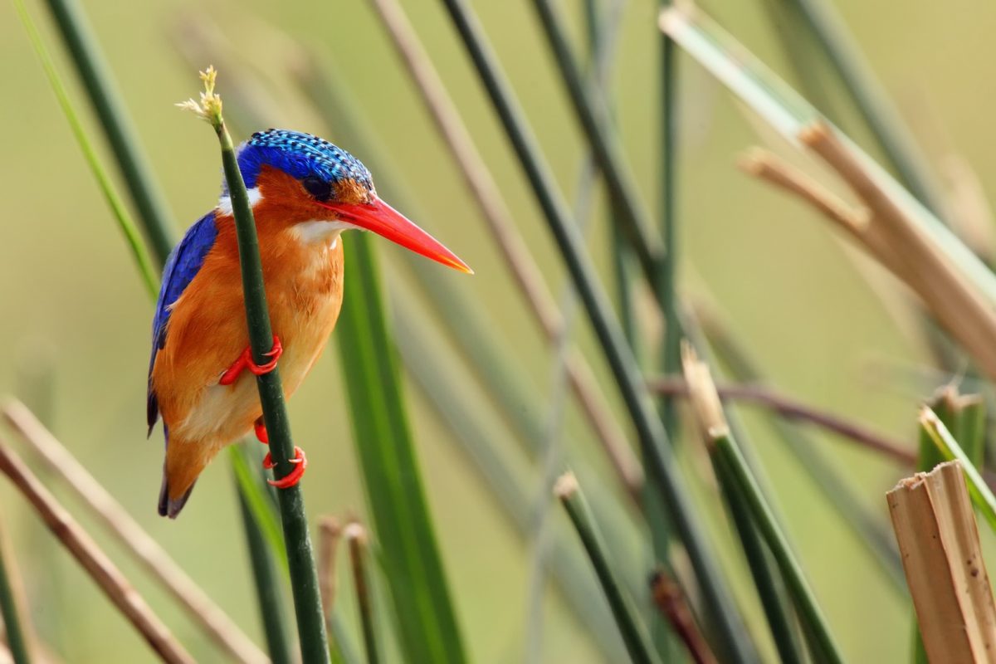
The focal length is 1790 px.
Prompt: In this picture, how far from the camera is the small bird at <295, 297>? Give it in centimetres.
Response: It's 42.5 centimetres away.

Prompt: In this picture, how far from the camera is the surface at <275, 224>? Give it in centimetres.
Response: It's 42.7 centimetres away.

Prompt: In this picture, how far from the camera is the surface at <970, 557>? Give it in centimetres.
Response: It's 39.0 centimetres away.

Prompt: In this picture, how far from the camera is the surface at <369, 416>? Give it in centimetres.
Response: It's 46.1 centimetres away.

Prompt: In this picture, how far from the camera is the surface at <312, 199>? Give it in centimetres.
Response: It's 41.5 centimetres away.

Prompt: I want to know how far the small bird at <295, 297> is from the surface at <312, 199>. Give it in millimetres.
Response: Just about 25 millimetres.

